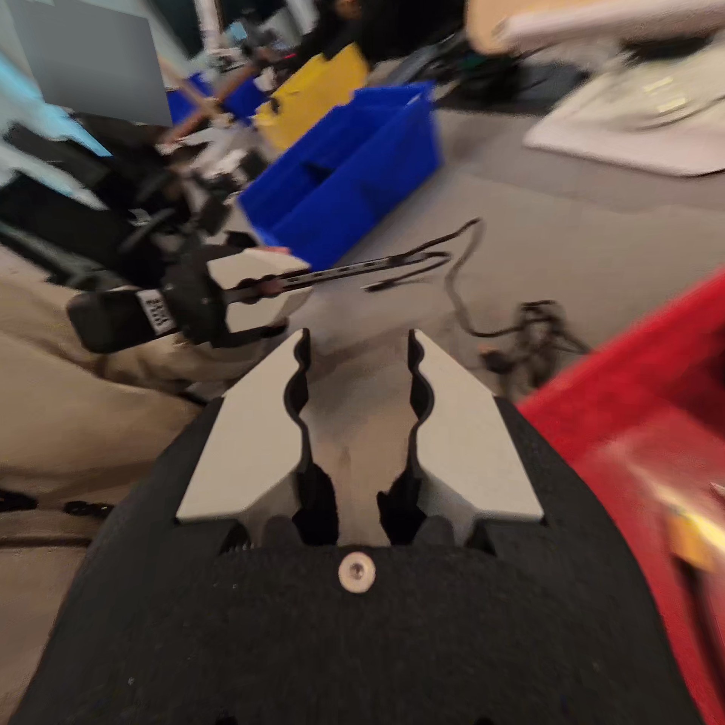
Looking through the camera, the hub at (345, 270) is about 0.242 metres away.
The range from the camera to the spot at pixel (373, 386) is 0.320 metres.
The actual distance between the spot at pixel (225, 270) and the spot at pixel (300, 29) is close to 4.021 metres.
